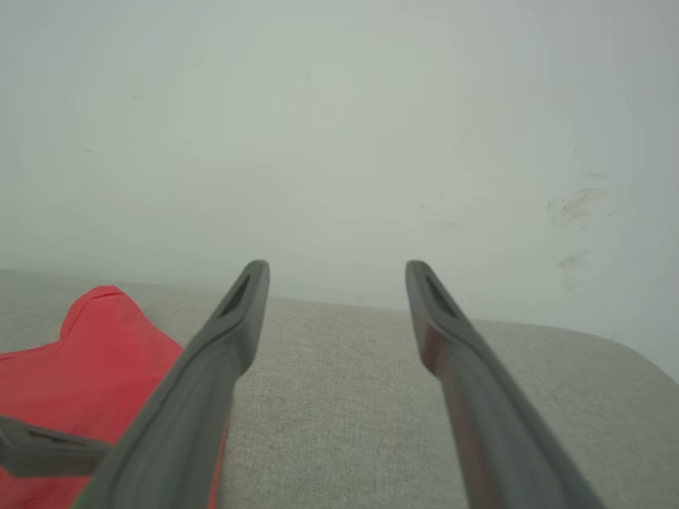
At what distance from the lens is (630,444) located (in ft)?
0.877

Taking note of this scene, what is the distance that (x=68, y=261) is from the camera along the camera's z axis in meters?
0.699

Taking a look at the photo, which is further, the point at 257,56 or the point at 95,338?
the point at 257,56

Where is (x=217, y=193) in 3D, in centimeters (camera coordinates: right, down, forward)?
(-21.6, -10.9, 60.5)

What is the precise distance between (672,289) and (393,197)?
50.6 cm

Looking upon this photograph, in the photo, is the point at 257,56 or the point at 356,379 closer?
the point at 356,379

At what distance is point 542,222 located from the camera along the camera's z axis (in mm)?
561

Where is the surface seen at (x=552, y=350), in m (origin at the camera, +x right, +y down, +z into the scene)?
(0.237, 0.108, 0.383)

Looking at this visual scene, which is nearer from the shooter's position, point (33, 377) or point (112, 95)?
point (33, 377)

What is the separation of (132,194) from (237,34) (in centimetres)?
33.9

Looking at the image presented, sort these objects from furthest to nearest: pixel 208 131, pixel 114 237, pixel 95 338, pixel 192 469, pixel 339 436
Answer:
pixel 114 237, pixel 208 131, pixel 95 338, pixel 339 436, pixel 192 469

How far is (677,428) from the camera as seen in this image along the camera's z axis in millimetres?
284

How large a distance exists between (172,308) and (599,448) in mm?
440

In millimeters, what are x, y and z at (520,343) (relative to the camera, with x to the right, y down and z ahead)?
(205, 100, 390)

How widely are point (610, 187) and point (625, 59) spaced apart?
0.596 ft

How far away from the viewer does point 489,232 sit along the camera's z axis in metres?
0.577

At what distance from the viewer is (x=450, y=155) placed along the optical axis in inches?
21.25

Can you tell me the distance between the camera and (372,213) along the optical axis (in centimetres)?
58.8

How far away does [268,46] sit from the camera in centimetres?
51.2

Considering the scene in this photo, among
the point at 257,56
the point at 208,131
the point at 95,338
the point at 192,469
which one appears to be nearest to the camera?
the point at 192,469

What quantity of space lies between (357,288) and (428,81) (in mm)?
360

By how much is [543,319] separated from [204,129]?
68.1 cm

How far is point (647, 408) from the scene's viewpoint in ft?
1.004
